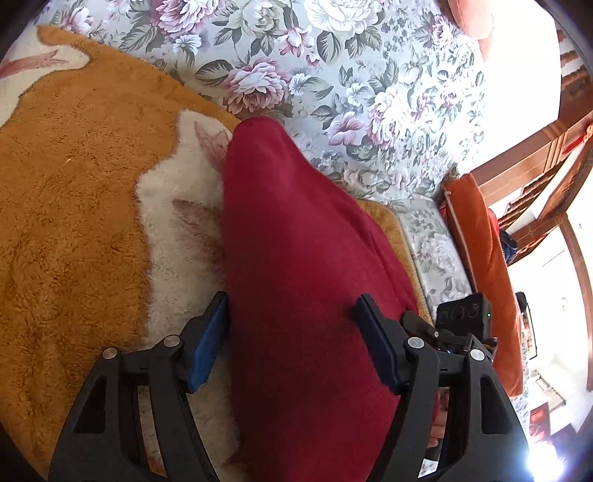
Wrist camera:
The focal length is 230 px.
(1) Compute the norm of the vector from the point at column 318, row 133 to the point at column 123, row 138.
A. 27.4 centimeters
B. 19.4 centimeters
C. 38.8 centimeters
Solution: A
(2) Compute the norm of the vector from the point at column 160, row 218 to the point at column 156, row 93.
A. 32.1 centimeters
B. 15.5 centimeters
Solution: B
(3) Compute the norm of the vector from the point at column 396, row 205 to the point at column 243, row 353.
A. 97.8 centimeters
B. 24.1 centimeters
C. 48.6 centimeters
Solution: C
(4) I'd like to know which is nearer the camera: the point at column 123, row 138 or the point at column 396, row 205.
A. the point at column 396, row 205
B. the point at column 123, row 138
Solution: B
(5) Which of the point at column 114, row 287 and the point at column 156, row 93 is the camera farther from?
A. the point at column 156, row 93
B. the point at column 114, row 287
Solution: A
(6) The point at column 160, row 218 closer than the point at column 318, row 133?
A. Yes
B. No
Solution: A
(7) depth from camera for the point at column 243, row 353
A. 30.2 centimeters
B. 10.0 centimeters
C. 5.8 centimeters
D. 17.4 centimeters
Solution: B
